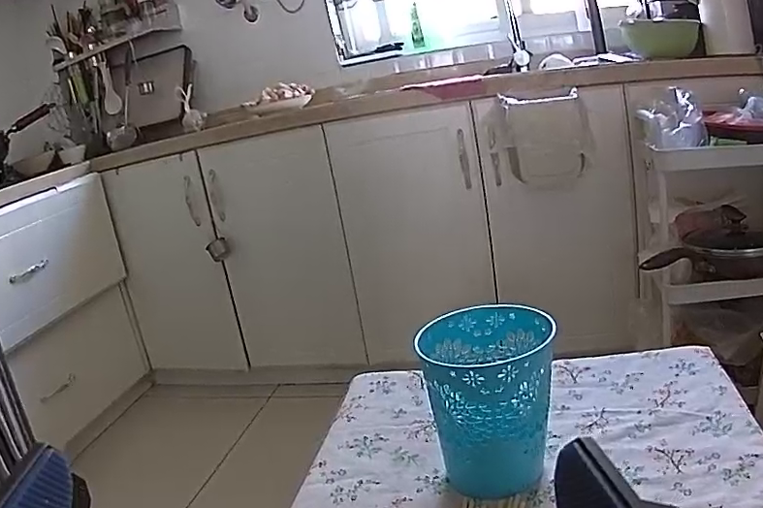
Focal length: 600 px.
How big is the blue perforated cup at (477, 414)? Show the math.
Real span ≈ 19.1 cm
Edge pixels: (470, 497), (488, 305)
Apparent span = √((488 - 470)² + (497 - 305)²) = 193 px
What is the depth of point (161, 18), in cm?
192.8
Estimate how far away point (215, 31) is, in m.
1.959
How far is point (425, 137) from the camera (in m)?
1.360
